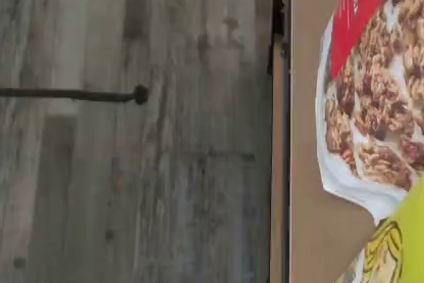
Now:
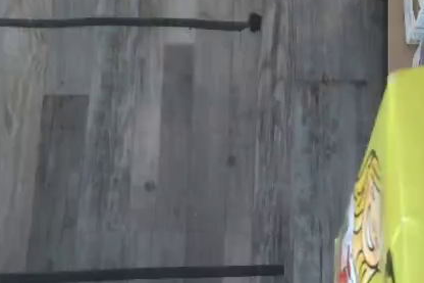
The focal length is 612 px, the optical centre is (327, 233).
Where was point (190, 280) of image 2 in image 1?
out of view
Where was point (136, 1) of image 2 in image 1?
[17, 72]
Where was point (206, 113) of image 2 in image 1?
[85, 186]
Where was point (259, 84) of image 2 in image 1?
[143, 156]
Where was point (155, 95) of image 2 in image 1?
[31, 167]
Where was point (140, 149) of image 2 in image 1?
[10, 224]
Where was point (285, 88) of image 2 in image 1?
[170, 161]
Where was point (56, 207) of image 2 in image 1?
out of view
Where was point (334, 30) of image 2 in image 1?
[223, 104]
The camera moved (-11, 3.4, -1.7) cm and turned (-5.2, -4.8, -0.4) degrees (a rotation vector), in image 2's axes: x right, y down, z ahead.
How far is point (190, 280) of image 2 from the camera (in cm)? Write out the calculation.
In image 1: out of view, so can't triangulate
Estimated depth ≈ 104.1 cm
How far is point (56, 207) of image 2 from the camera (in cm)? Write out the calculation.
In image 1: out of view, so can't triangulate
Estimated depth ≈ 106.5 cm
